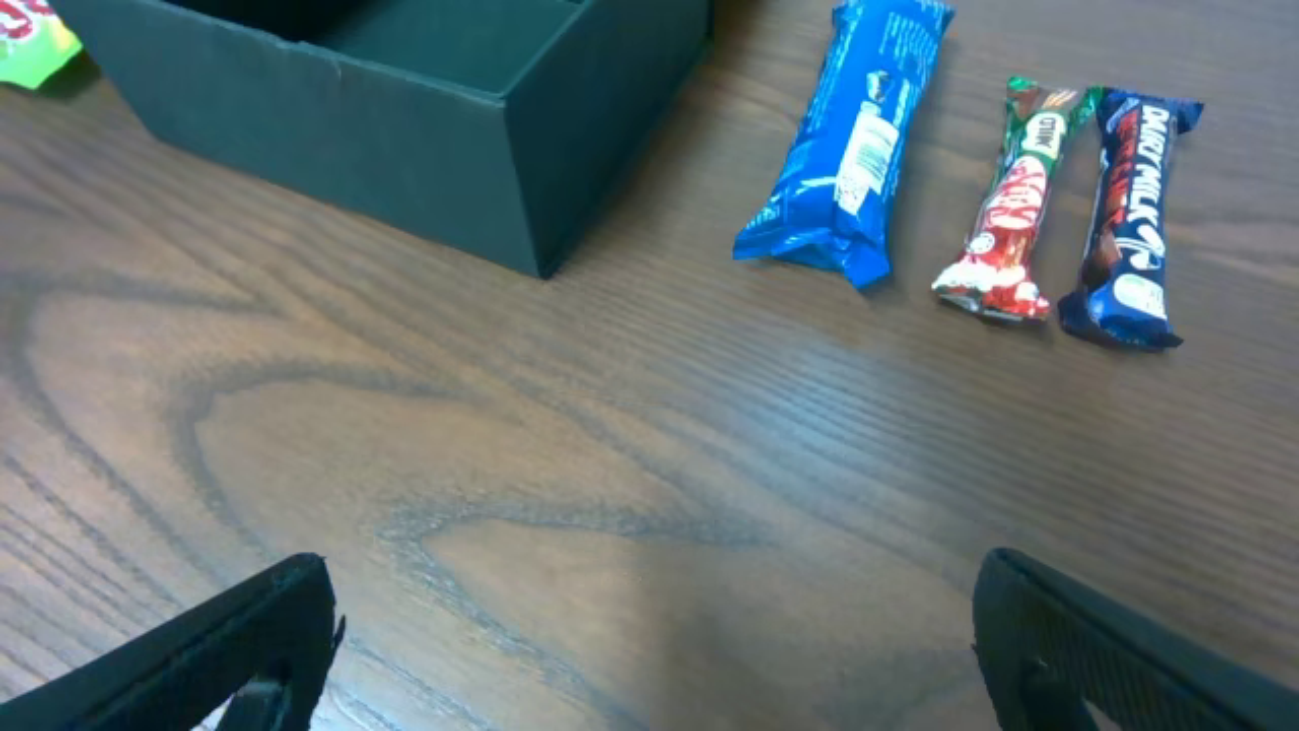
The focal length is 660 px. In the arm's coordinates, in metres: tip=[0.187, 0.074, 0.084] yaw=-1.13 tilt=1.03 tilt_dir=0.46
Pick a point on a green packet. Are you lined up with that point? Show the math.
Green packet: at (37, 43)
Where the gripper would land if lowered straight down: (653, 698)
Offset right in the picture ~ -0.295 m
Offset up in the picture ~ 0.276 m
Picture right, in the arm's axes = (cos(yaw), sin(yaw)) = (cos(-1.13), sin(-1.13)) = (0.427, -0.904)
Picture up, in the arm's axes = (-sin(yaw), cos(yaw)) = (0.904, 0.427)
Move = offset right * picture right + offset up * picture up = -0.295 * (0.427, -0.904) + 0.276 * (0.904, 0.427) = (0.124, 0.385) m
Goal = tip + move = (0.187, 0.074) + (0.124, 0.385) = (0.311, 0.459) m
Distance to move = sqrt(0.124**2 + 0.385**2) = 0.404 m
Lined up (within 0.02 m)? 0.404 >= 0.02, so no
